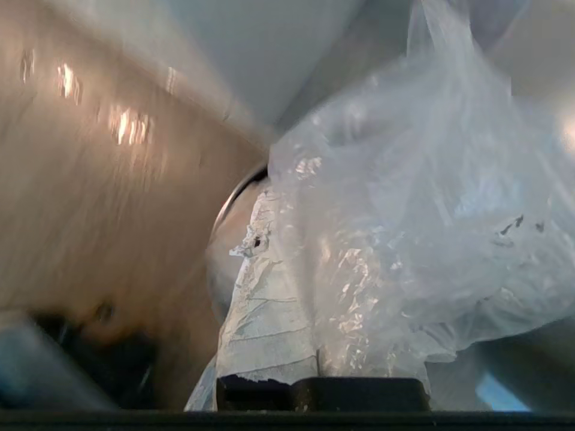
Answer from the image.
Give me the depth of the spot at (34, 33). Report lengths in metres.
approximately 0.917 m

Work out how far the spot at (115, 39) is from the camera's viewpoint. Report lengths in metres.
approximately 0.888 m

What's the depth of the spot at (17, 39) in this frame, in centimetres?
approximately 92.1 cm

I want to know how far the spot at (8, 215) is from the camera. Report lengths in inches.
approximately 33.3 in

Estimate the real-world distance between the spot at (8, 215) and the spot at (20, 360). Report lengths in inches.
approximately 17.8 in

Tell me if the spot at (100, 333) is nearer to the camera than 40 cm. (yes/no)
no

